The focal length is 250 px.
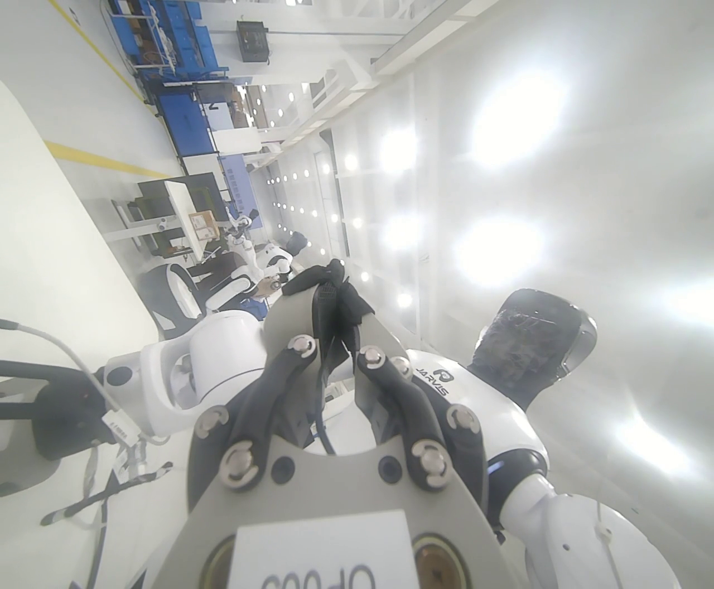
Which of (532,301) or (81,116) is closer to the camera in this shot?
(532,301)

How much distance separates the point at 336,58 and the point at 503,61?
328.1 cm

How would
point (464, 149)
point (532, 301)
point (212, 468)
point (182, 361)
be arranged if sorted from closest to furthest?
point (212, 468) < point (182, 361) < point (532, 301) < point (464, 149)

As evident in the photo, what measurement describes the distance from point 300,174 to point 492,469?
8056 millimetres

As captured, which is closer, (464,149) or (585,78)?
(585,78)

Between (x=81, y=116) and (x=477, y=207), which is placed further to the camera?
(x=477, y=207)

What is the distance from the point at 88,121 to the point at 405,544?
3615mm

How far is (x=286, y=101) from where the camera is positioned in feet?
20.644

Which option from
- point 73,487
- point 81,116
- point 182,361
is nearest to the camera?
point 182,361

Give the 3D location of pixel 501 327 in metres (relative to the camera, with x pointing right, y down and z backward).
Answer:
(0.355, 0.077, -0.558)

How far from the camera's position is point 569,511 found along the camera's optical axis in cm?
30.8

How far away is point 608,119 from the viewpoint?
262.9 cm

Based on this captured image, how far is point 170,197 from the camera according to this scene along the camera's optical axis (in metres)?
1.747

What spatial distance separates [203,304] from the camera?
2522 millimetres

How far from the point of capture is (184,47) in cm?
439.4

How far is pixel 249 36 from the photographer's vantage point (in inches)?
171.73

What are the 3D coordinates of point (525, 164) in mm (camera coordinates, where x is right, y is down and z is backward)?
(2443, -1719, -3333)

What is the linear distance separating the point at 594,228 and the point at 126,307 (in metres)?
4.256

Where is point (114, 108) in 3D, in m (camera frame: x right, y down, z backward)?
(-2.780, -2.231, -3.015)

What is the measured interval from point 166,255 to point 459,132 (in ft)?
14.799

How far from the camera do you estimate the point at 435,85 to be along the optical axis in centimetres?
407.2

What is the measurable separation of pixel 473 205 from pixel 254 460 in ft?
15.634

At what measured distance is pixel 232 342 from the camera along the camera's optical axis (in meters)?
0.230
